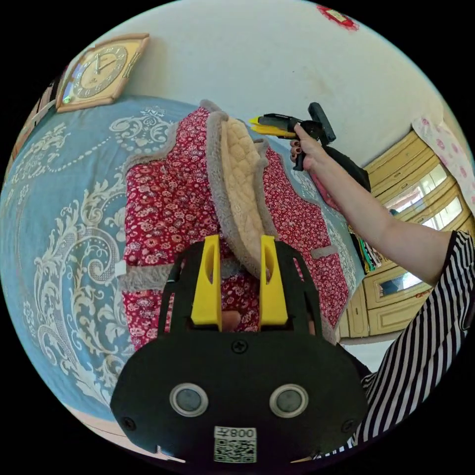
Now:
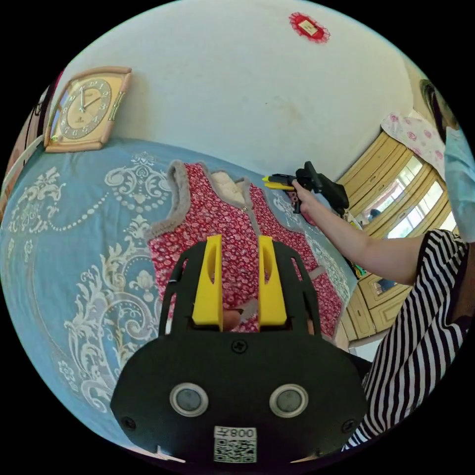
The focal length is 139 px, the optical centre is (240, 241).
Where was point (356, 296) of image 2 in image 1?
[358, 292]
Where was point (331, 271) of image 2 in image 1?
[341, 257]
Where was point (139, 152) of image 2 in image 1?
[150, 105]
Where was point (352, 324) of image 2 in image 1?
[347, 321]
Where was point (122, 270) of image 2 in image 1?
[102, 205]
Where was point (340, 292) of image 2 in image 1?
[347, 280]
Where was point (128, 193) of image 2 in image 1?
[131, 137]
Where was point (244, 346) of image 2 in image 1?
on the gripper
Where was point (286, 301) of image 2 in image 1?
on the gripper
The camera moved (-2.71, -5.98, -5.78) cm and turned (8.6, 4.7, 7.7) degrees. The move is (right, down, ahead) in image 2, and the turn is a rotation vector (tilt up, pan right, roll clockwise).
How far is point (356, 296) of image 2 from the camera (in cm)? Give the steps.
Match in image 1: (358, 292)
Lens distortion: too large to triangulate
Depth ≈ 123.6 cm
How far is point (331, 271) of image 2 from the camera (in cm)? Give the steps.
Match in image 1: (341, 257)
Lens distortion: too large to triangulate
Depth ≈ 66.1 cm
